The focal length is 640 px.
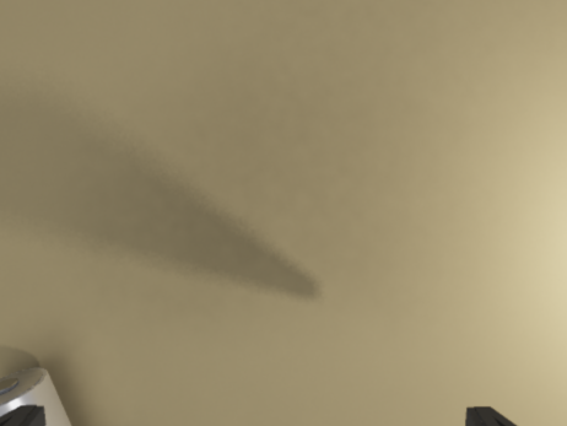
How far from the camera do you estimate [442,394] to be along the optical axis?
199 mm

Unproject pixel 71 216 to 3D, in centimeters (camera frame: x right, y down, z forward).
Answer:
(-6.3, 0.1, 19.2)

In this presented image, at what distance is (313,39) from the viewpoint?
17.7 centimetres

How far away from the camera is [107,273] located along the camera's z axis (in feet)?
0.642

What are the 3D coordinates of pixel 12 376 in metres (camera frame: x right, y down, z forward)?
(-0.086, 0.052, 0.201)

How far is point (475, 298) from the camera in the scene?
0.191 m

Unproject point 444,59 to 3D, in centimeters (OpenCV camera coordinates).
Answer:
(4.4, -4.2, 17.6)

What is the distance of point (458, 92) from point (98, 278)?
0.120 m

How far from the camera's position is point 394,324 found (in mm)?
194

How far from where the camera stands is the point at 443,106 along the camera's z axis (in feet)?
0.585

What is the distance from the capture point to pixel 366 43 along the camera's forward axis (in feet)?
0.577

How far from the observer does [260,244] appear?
0.626 ft

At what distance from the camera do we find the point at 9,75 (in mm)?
184
